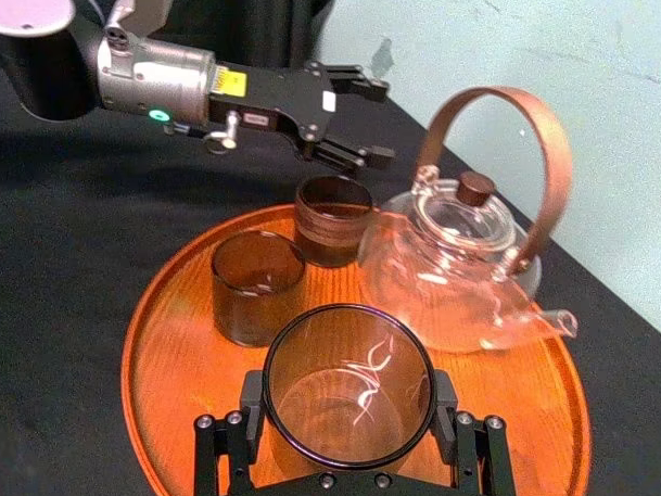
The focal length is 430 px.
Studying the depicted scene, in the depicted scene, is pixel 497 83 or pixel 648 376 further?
pixel 497 83

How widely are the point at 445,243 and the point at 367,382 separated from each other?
0.137 meters

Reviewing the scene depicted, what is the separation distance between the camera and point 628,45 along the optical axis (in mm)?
396

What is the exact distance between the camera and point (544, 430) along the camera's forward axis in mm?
293

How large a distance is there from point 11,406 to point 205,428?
7.57 inches

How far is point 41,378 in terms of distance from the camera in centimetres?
27.6

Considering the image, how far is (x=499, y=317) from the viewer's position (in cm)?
29.8

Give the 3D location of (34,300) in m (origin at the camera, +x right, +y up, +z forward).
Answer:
(-0.226, -0.040, 0.323)

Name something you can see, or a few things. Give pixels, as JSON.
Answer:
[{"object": "glass", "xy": [348, 382]}]

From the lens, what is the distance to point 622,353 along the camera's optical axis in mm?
365

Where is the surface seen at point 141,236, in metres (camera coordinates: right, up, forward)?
(-0.175, 0.011, 0.395)

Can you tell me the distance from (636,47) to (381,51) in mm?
463

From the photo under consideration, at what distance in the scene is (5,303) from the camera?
31.7 cm

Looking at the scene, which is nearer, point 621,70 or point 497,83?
point 621,70

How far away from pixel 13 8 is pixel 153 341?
23.8cm

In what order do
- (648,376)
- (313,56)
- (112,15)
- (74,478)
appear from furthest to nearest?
(313,56) → (648,376) → (112,15) → (74,478)

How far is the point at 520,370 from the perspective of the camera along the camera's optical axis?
33.1 centimetres

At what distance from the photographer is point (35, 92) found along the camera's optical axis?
1.009 ft
